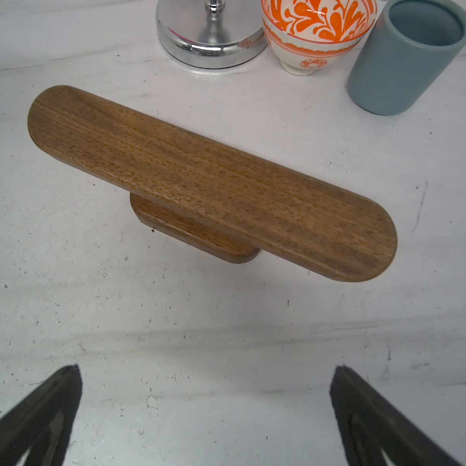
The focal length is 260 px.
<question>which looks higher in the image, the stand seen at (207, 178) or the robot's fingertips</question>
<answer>the stand seen at (207, 178)</answer>
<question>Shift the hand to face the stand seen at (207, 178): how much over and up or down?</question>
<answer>0.0 centimeters left, then 4.2 centimeters up</answer>
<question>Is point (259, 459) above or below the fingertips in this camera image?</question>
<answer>below</answer>
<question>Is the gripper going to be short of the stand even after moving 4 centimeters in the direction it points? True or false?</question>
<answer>true</answer>
